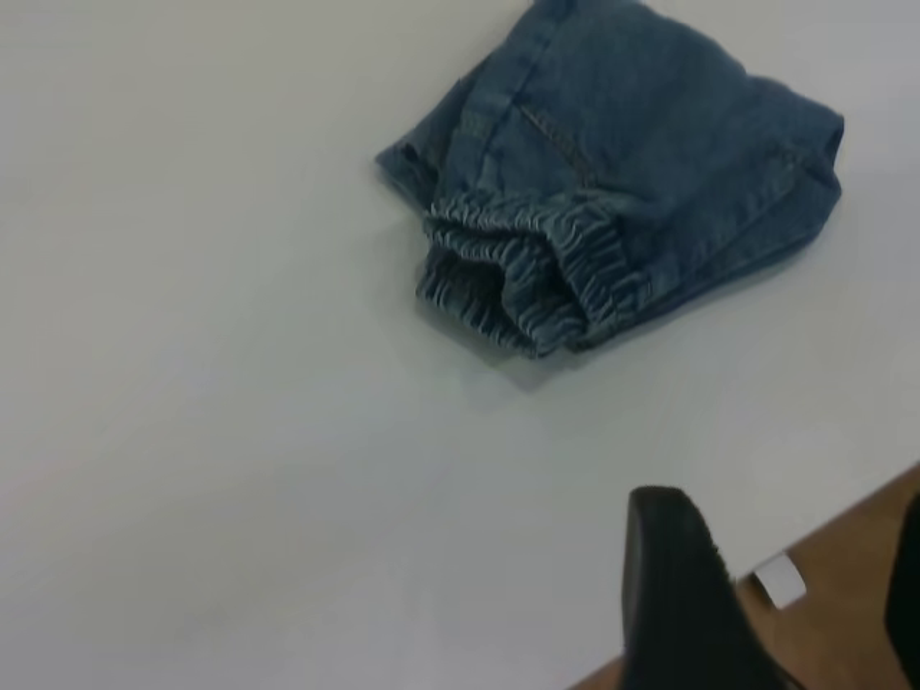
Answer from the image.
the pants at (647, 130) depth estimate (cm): 55.2
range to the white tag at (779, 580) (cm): 47.2
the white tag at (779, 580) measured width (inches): 0.9
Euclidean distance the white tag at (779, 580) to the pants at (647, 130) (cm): 27.8
